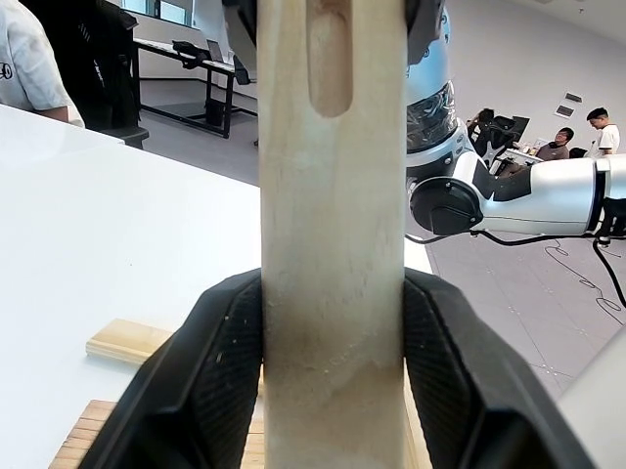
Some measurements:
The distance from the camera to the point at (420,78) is 0.23m.
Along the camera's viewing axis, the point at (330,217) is 0.08m out.
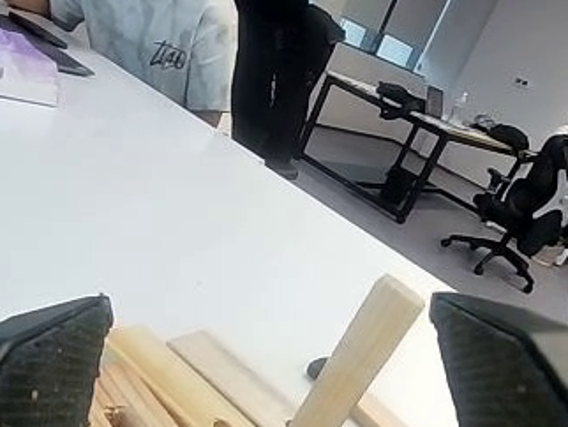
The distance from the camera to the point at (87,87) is 0.89m.
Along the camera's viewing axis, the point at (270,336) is 0.43m out.
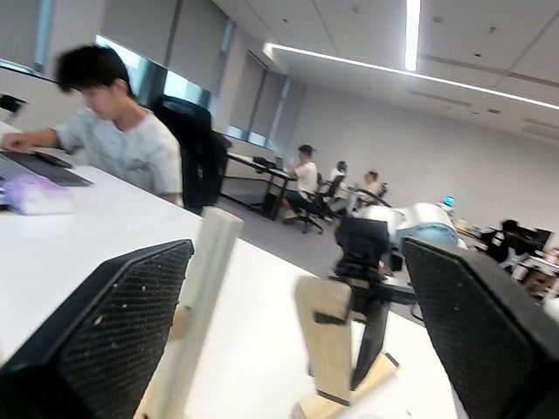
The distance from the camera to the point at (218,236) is 0.25m.
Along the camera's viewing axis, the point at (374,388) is 0.42m out.
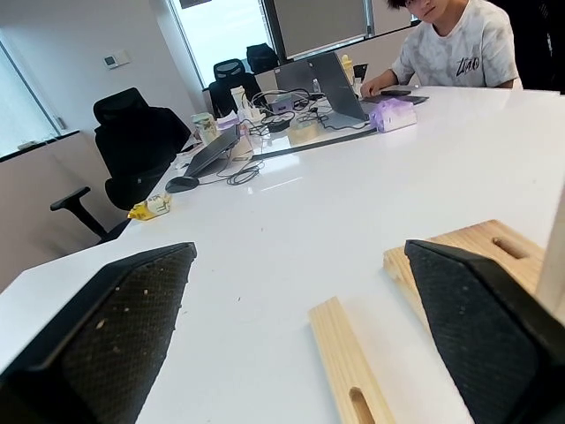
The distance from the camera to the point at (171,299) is 0.08m.
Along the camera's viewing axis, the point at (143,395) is 0.07m out.
